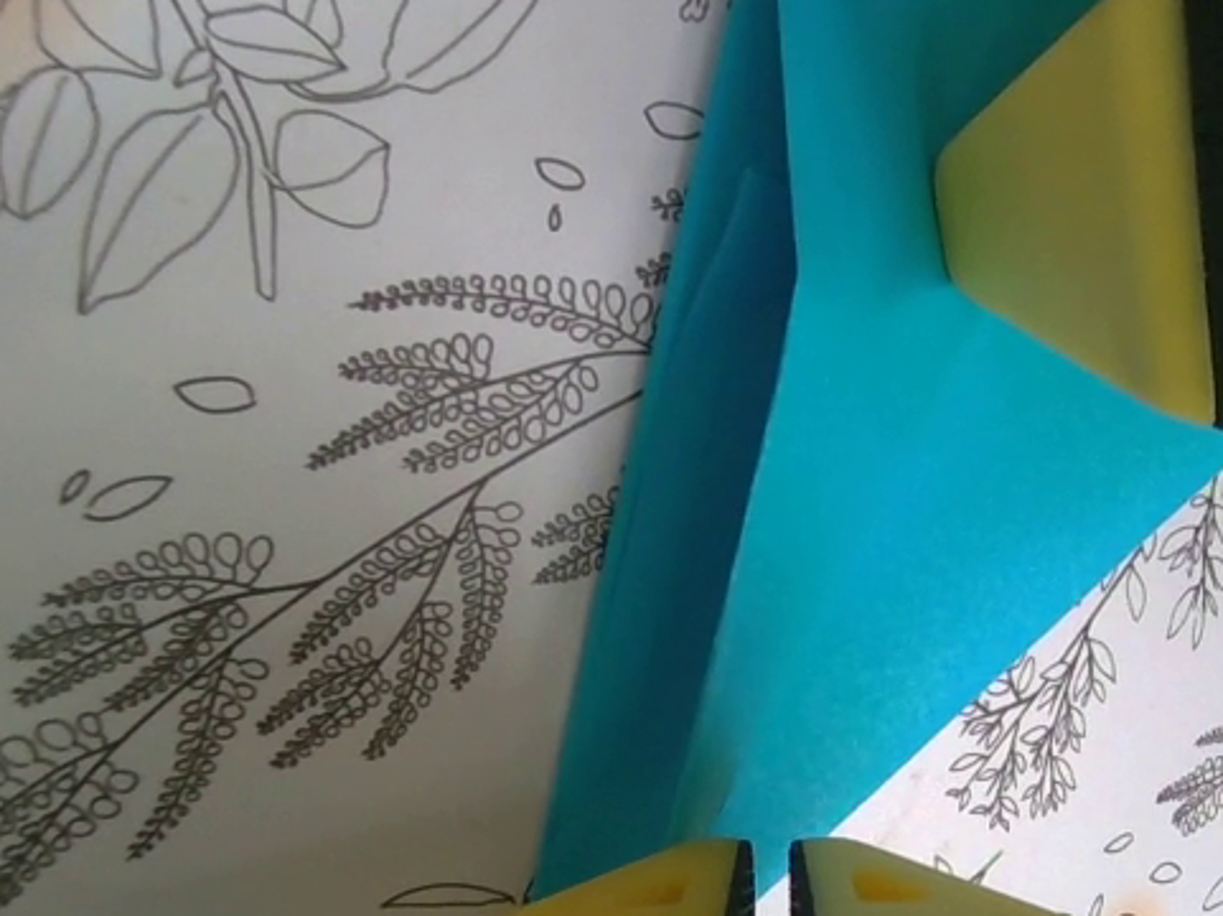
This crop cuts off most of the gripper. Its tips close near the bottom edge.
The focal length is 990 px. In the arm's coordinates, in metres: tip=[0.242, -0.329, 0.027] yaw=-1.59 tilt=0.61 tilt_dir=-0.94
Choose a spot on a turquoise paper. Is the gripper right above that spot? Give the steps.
Turquoise paper: at (952, 484)
Spot straight below the gripper: (714, 834)
Offset right in the picture ≈ 0.030 m
Offset up in the picture ≈ 0.036 m
Picture right, in the arm's axes = (cos(yaw), sin(yaw)) = (cos(-1.59), sin(-1.59)) = (-0.019, -1.000)
Picture up, in the arm's axes = (-sin(yaw), cos(yaw)) = (1.000, -0.019)
Move = offset right × picture right + offset up × picture up = 0.030 × (-0.019, -1.000) + 0.036 × (1.000, -0.019) = (0.035, -0.031) m
New position = tip + move = (0.242, -0.329) + (0.035, -0.031) = (0.277, -0.360) m
Distance to move = √(0.035² + (-0.031)²) = 0.047 m
Lined up (within 0.02 m)? 0.047 ≥ 0.02, so no
